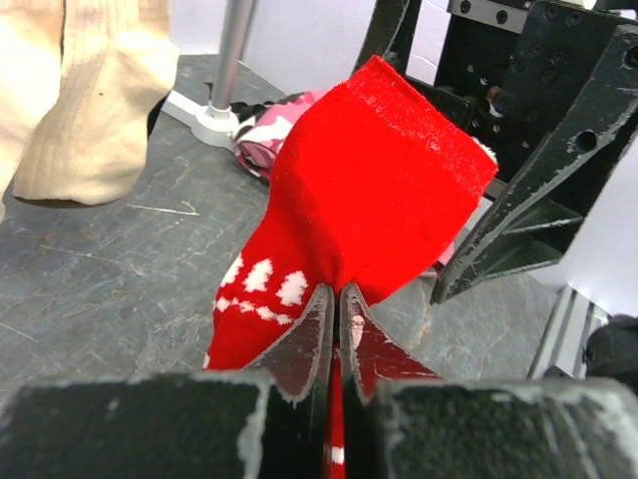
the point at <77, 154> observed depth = 28.6cm
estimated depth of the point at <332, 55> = 73.4cm
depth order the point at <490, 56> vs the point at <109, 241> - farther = The point at <109, 241>
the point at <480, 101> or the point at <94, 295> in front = The point at <480, 101>
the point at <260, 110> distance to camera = 58.3cm
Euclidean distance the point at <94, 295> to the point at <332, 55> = 56.2cm
